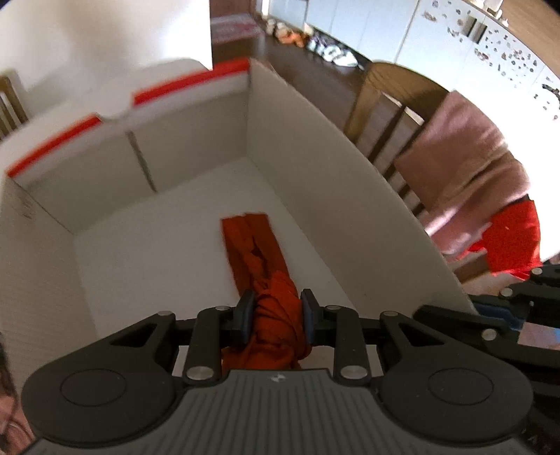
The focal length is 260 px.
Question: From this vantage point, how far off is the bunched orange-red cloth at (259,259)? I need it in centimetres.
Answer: about 18.4 cm

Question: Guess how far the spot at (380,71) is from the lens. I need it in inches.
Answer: about 15.5 in

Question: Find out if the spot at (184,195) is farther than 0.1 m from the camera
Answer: yes

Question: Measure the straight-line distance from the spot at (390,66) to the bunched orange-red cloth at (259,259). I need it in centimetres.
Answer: about 43.6 cm

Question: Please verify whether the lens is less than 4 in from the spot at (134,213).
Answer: no

